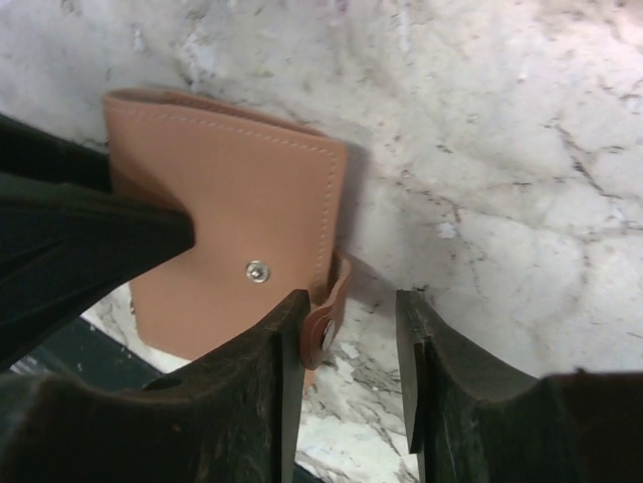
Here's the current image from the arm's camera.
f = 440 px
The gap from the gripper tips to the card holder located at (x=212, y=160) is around 6.4 centimeters.
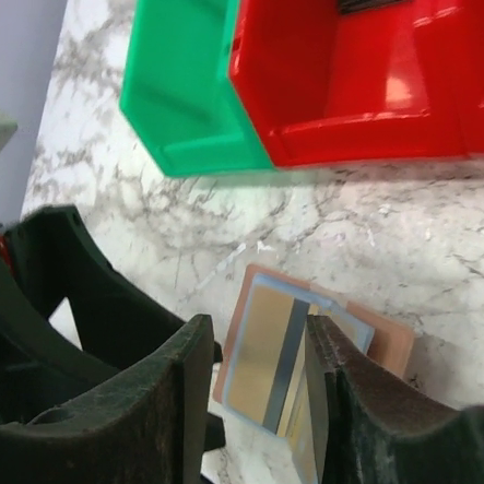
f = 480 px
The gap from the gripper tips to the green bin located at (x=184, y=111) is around 27.1 centimeters.
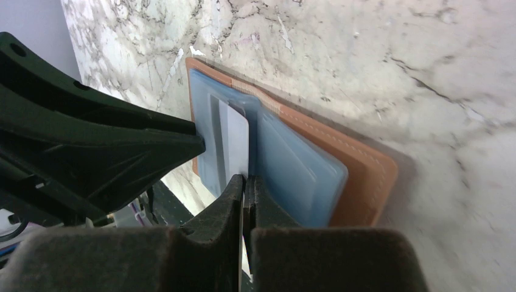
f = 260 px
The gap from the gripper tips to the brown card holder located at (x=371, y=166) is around 6.8 centimeters.
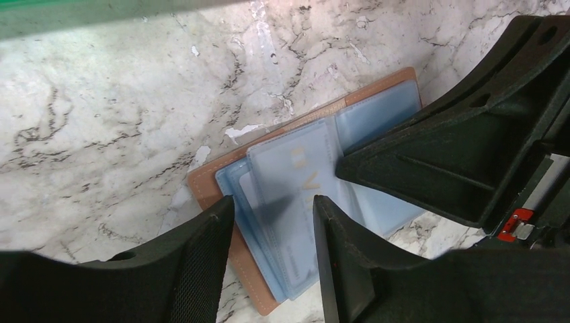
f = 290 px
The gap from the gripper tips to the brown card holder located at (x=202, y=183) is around 3.8 centimeters.
